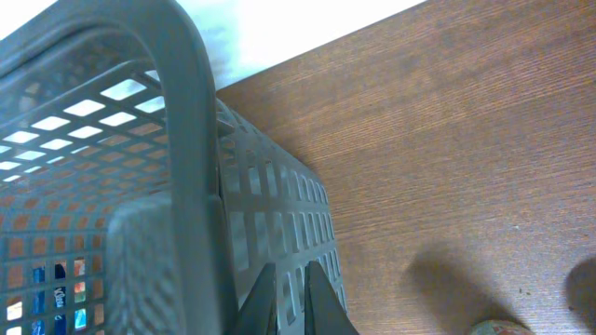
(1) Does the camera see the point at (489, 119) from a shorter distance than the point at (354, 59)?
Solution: yes
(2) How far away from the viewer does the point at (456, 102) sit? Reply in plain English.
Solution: Seen from the camera, the point at (456, 102) lies at a depth of 31.6 cm.
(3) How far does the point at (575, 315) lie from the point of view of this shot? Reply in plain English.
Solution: In camera coordinates, the point at (575, 315) has a depth of 25.8 cm.
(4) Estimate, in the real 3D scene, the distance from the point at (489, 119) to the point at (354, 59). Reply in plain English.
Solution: The straight-line distance between the point at (489, 119) and the point at (354, 59) is 16.4 cm.
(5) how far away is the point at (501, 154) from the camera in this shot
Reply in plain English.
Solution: The distance from the camera to the point at (501, 154) comes out to 29.4 cm.
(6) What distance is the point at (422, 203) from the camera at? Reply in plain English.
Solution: The point at (422, 203) lies at roughly 31.8 cm from the camera.
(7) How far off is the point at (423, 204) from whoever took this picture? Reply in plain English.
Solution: The range from the camera to the point at (423, 204) is 31.8 cm.
